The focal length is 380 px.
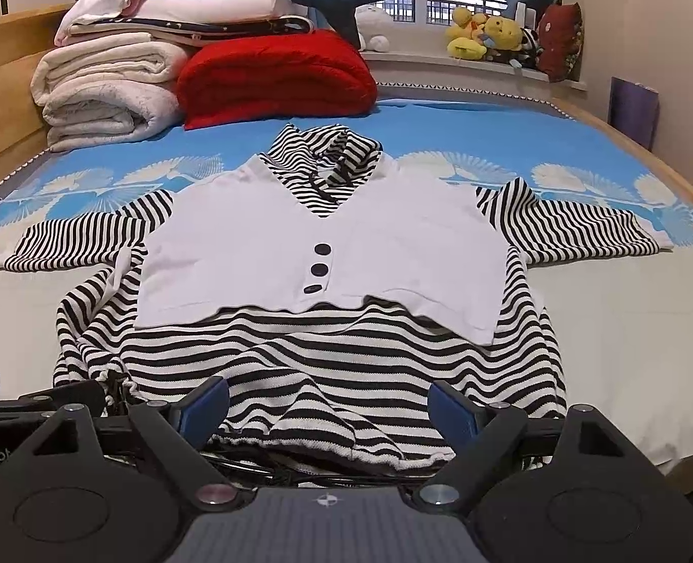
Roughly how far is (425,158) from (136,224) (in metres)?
0.581

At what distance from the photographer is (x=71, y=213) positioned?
2.108 ft

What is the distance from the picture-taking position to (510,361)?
1.052 feet

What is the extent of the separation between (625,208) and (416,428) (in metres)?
0.693

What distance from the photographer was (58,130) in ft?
3.278

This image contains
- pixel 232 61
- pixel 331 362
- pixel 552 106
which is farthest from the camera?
pixel 552 106

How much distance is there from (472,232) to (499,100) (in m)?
1.124

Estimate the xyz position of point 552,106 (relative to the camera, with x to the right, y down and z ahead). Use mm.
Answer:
(890, -758, 1333)

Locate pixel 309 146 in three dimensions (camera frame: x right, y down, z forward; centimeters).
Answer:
(-7.5, -28.5, 76.2)

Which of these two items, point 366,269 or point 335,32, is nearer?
point 366,269

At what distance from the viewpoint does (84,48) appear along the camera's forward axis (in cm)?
86.7

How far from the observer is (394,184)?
642mm

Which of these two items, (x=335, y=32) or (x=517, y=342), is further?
(x=335, y=32)

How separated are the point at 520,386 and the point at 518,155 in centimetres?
73.1

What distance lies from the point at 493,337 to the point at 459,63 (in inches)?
56.24

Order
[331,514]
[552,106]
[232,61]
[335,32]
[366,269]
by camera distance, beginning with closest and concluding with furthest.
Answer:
[331,514] < [366,269] < [232,61] < [335,32] < [552,106]

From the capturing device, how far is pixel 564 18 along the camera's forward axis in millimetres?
1136

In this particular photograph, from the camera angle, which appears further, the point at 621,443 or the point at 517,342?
the point at 517,342

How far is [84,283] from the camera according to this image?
14.14 inches

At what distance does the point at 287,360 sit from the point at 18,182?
119.2cm

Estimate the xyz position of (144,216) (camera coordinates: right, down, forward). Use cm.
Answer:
(-33.5, -11.1, 56.2)

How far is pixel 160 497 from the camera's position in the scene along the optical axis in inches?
1.98

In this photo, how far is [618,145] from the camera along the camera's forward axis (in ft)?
3.090
